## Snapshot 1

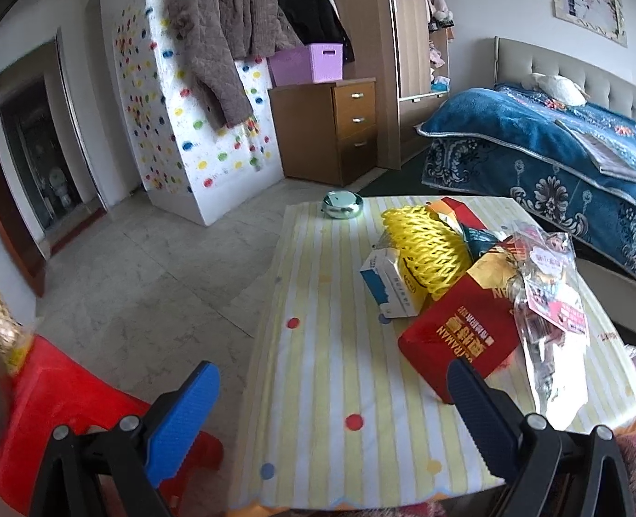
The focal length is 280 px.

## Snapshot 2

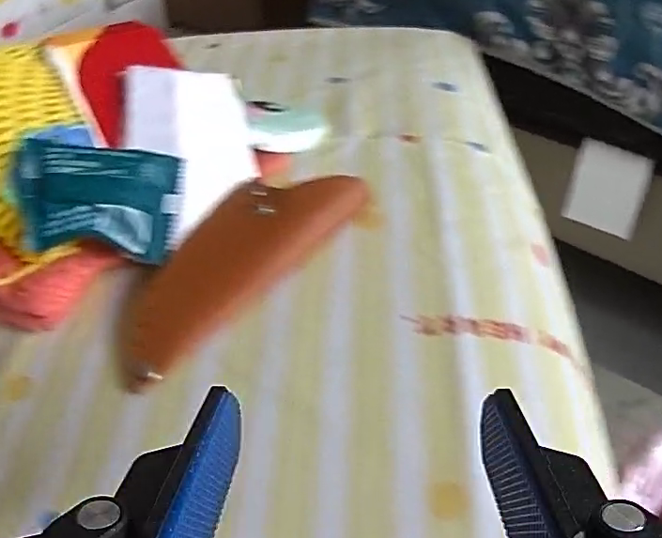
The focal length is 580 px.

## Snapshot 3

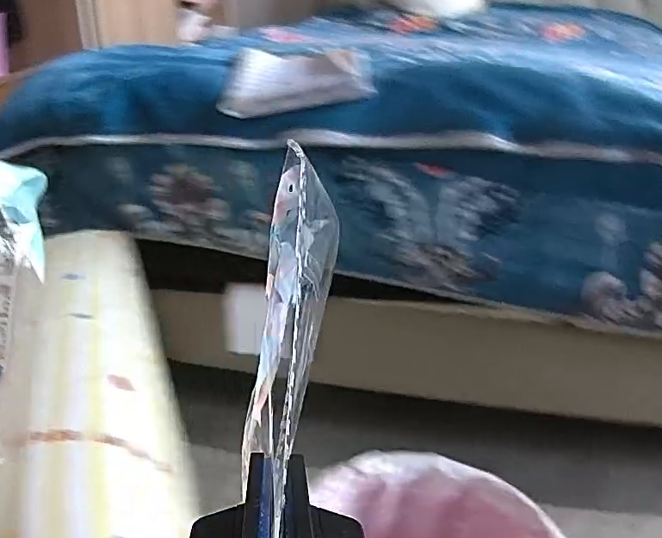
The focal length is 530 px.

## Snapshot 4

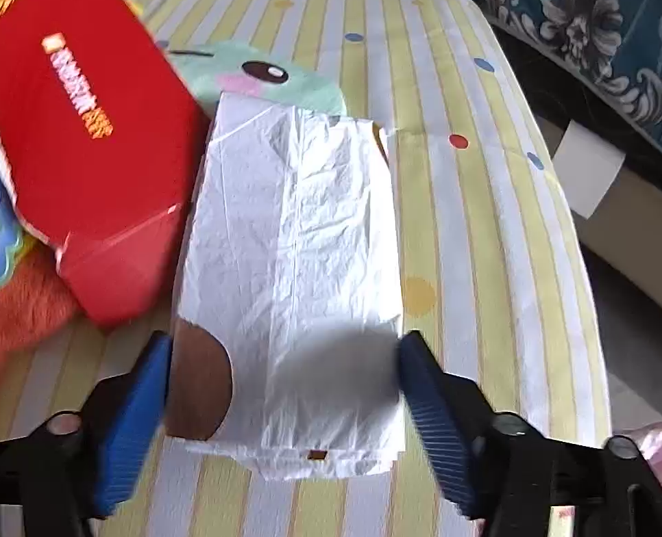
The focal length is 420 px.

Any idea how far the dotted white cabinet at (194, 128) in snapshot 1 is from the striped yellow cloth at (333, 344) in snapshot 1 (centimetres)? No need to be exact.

128 centimeters

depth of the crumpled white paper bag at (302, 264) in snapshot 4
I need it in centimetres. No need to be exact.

11 centimeters

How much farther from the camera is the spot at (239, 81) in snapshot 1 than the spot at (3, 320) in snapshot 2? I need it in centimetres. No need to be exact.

81 centimeters

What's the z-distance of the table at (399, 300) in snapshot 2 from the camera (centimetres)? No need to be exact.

25 centimeters

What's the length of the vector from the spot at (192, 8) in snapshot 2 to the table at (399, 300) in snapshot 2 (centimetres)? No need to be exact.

159 centimeters

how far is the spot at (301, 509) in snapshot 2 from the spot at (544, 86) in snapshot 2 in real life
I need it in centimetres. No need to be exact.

52 centimeters

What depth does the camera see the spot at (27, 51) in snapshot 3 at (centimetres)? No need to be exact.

148 centimeters

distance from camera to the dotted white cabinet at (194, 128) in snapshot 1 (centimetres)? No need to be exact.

115 centimeters

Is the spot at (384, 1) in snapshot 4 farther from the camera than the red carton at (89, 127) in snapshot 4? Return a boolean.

true

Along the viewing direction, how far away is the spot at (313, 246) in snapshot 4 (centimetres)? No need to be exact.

12 centimeters

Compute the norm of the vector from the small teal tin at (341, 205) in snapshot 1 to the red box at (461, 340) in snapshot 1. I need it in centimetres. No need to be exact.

29 centimeters

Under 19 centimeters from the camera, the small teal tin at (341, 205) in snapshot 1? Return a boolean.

false

